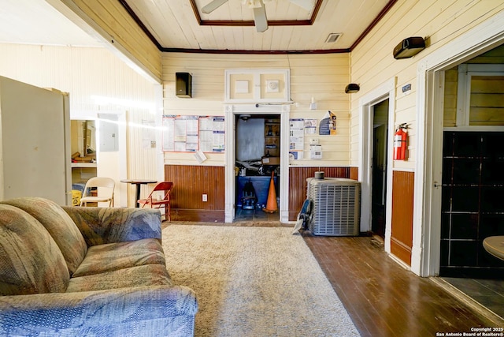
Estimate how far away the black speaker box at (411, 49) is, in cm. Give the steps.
Endpoints: (392, 55), (425, 39)
Real span ≈ 35.8 cm
Span in the image = √((425 − 392)² + (55 − 39)²) = 37 px
Focal length ≈ 240 px
Depth = focal length × real span ÷ span in the image = 240 × 35.8 ÷ 37 = 232.2 cm
